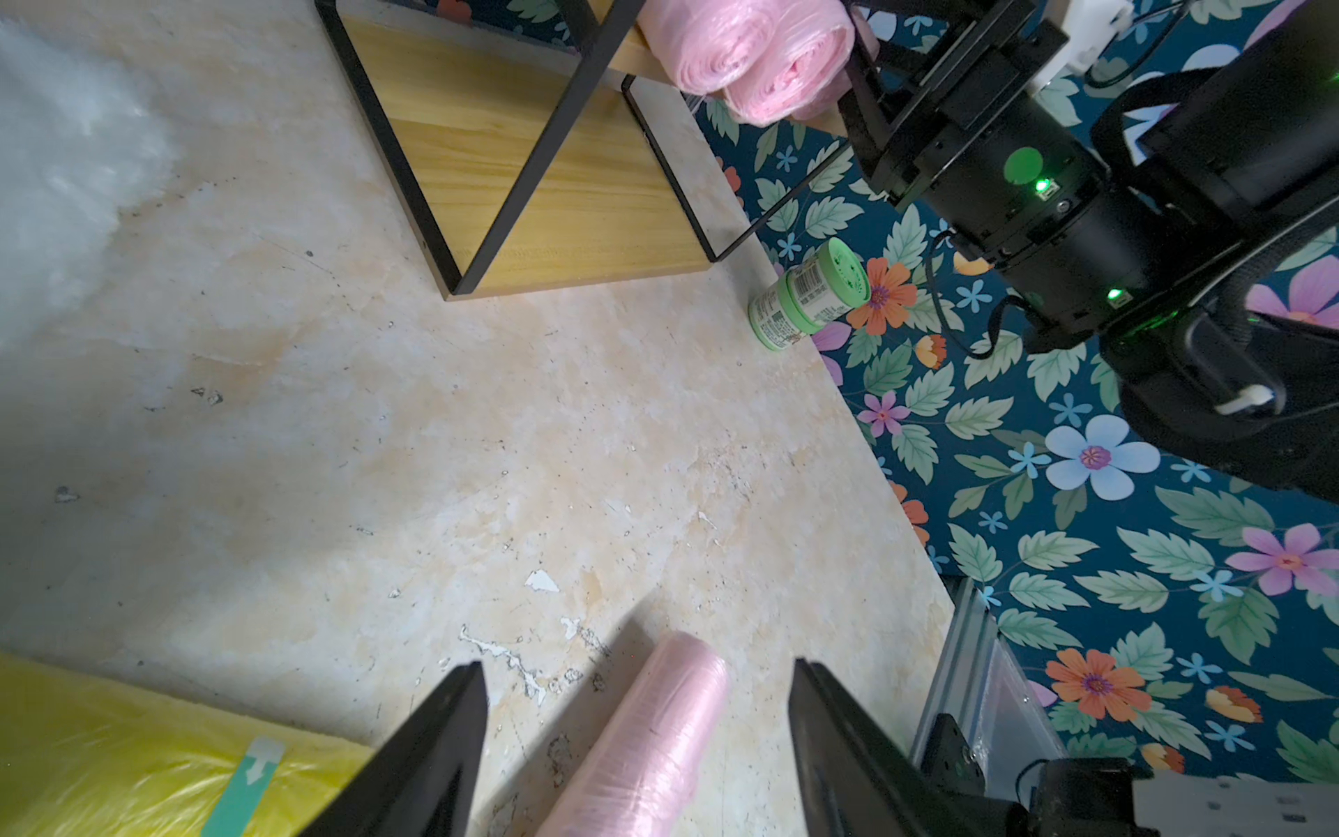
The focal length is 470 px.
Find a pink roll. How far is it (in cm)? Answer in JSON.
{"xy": [651, 739], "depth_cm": 23.2}
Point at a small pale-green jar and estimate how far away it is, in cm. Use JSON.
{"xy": [809, 293], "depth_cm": 46.2}
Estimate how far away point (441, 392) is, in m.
0.27
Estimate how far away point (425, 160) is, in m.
0.31
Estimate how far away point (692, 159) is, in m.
0.57
